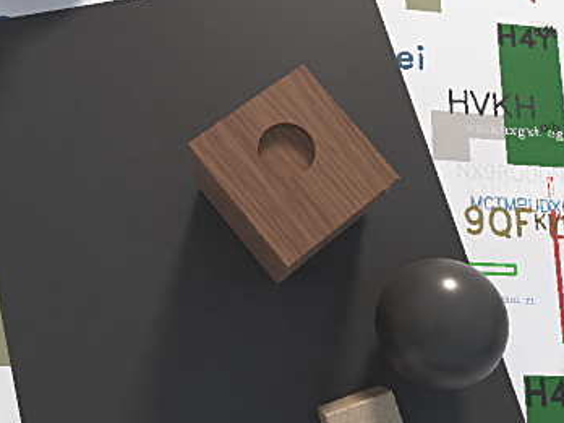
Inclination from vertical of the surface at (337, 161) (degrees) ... 90°
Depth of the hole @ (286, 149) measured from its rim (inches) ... 0.2 inches
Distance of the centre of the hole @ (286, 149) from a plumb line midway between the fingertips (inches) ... 4.7 inches
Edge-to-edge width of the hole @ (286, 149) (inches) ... 1.1 inches
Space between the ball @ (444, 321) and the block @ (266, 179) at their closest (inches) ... 1.4 inches
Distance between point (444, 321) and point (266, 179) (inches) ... 4.1 inches
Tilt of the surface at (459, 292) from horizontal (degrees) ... 24°
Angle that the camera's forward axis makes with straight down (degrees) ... 15°
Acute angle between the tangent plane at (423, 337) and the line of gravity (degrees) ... 52°
